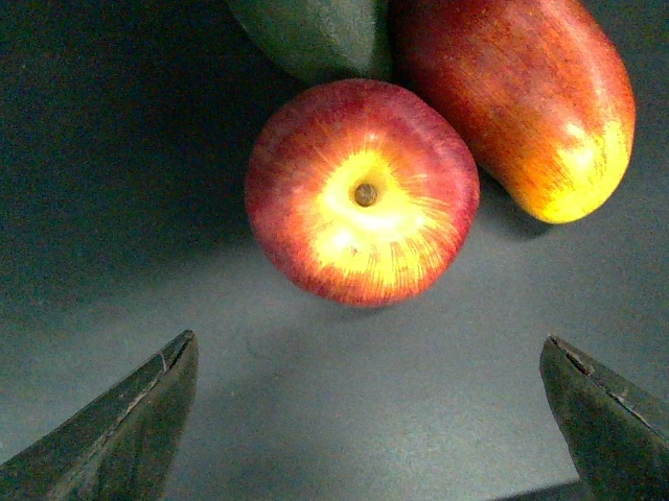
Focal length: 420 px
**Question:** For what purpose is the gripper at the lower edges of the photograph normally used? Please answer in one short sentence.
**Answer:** It is normally used to grasp and hold objects.

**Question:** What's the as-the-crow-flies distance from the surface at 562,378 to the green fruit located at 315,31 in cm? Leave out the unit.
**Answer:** 14.0

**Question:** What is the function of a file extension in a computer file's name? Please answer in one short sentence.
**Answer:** It indicates the format of the file, which helps the computer select a suitable program to open it.

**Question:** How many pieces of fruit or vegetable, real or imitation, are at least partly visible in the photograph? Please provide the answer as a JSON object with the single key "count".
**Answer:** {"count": 3}

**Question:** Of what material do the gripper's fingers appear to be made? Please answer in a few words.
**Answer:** Dark, textured plastic or rubber.

